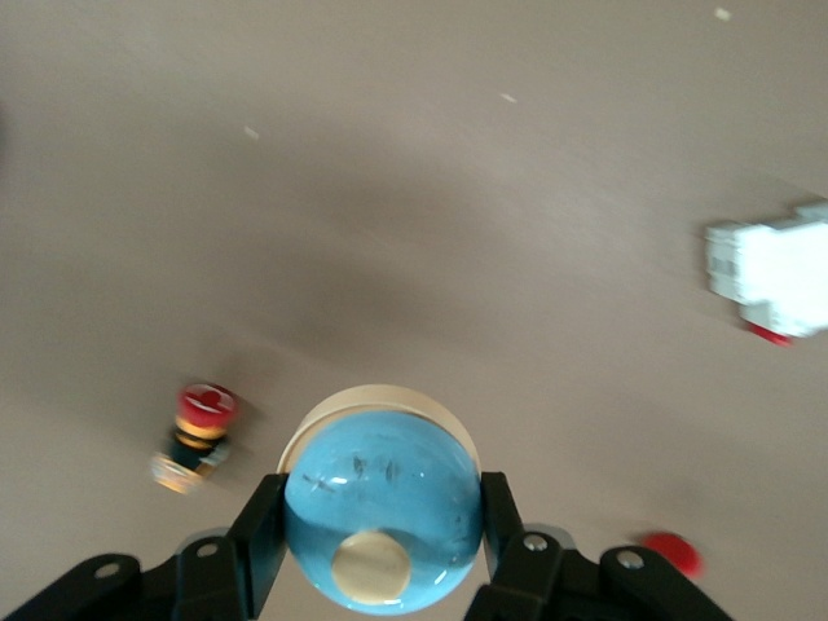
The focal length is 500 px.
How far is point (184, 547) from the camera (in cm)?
11.2
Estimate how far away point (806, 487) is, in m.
0.34
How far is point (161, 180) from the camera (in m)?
0.34
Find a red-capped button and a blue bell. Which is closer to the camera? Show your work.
Red-capped button: pixel (194, 437), depth ≈ 35.2 cm
Blue bell: pixel (383, 511), depth ≈ 12.3 cm
Depths: 12.3 < 35.2
Closer to the camera: blue bell
